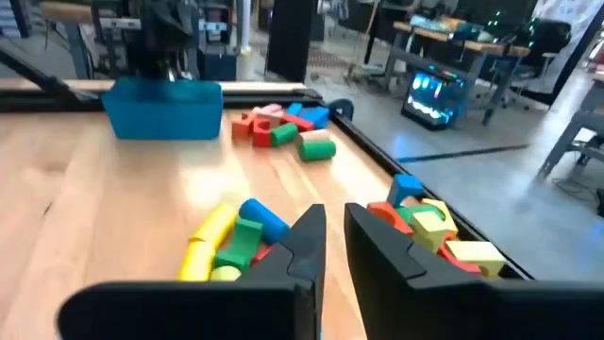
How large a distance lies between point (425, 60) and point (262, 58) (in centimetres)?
229.2

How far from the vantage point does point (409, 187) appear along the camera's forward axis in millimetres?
386

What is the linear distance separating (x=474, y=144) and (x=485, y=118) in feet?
2.49

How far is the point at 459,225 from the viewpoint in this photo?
407 millimetres

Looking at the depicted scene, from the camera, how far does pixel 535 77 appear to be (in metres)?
3.84

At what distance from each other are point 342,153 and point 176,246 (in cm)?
33.7

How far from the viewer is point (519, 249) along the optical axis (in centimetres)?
168.9

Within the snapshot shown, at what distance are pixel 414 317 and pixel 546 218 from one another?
251.8 cm

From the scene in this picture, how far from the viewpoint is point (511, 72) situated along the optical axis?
3.16 m

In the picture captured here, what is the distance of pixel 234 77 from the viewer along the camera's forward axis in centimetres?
231.9

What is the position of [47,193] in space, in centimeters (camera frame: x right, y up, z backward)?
(-31.2, -3.2, -37.4)

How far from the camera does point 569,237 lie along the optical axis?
6.032ft

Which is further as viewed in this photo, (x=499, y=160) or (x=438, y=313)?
(x=499, y=160)

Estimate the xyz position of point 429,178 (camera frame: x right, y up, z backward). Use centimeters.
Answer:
(94.3, -7.6, -222.8)

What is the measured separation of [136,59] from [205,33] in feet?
0.58

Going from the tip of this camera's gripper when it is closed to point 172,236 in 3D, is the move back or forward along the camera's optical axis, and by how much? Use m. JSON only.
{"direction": "forward", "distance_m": 0.232}

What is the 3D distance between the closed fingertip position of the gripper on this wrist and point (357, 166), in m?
0.43

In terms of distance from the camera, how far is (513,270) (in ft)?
1.12

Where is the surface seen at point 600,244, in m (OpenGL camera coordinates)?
(1.801, -0.460, -1.822)

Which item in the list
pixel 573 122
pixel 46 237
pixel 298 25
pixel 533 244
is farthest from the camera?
pixel 298 25

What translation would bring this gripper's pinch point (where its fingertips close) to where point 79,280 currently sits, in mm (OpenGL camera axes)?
(-215, -86, -171)

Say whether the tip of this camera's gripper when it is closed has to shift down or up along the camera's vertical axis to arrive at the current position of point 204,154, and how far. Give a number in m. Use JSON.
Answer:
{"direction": "up", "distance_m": 0.040}

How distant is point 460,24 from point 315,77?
69.73 inches

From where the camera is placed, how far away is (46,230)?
1.063ft

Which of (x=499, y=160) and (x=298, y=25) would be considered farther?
(x=298, y=25)

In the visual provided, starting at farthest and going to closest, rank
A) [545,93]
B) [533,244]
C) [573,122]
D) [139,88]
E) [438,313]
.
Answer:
[545,93] → [573,122] → [533,244] → [139,88] → [438,313]

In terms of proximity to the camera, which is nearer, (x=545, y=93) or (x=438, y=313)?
(x=438, y=313)
